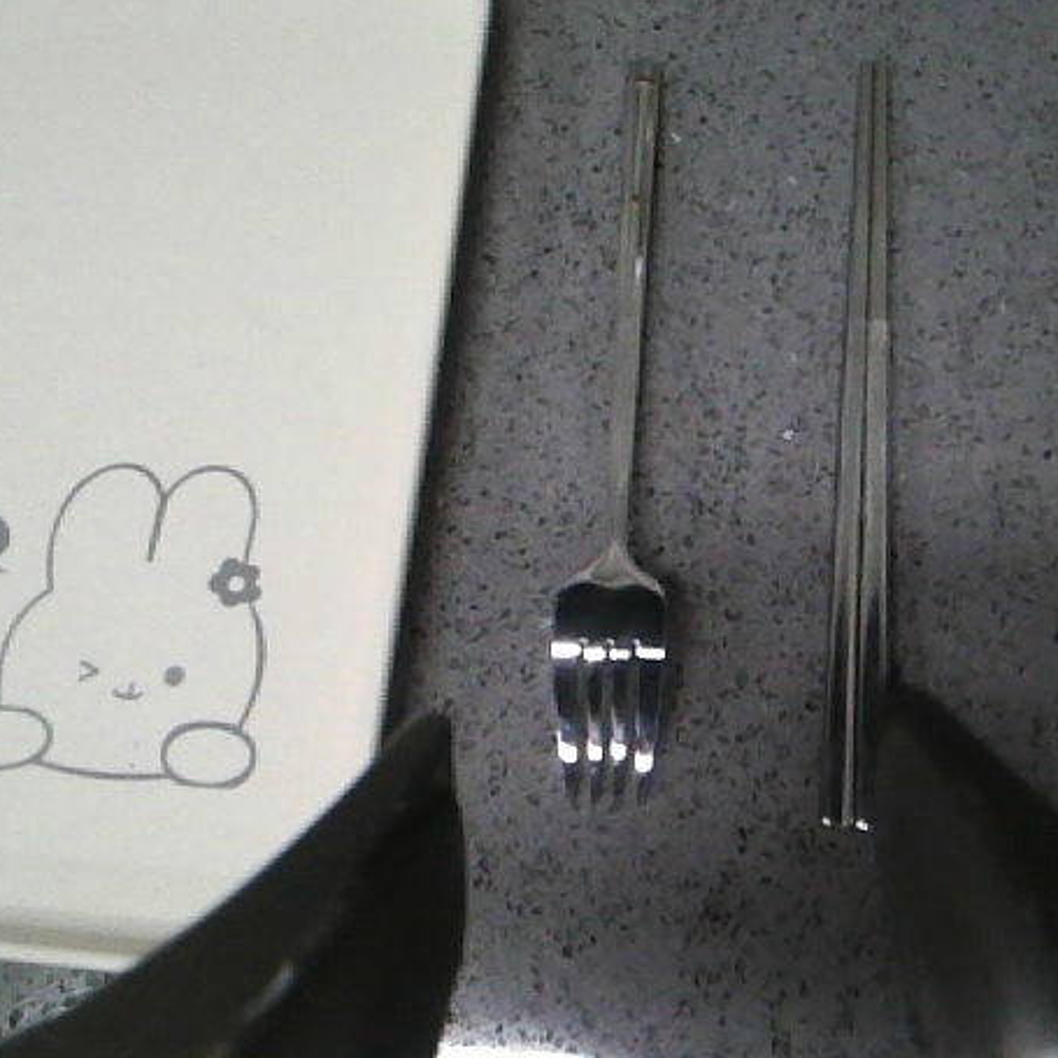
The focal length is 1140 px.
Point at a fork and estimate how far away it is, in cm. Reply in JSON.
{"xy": [610, 605], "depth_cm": 24.8}
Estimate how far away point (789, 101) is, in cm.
29.7
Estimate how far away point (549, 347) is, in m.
0.278
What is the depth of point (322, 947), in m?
0.073
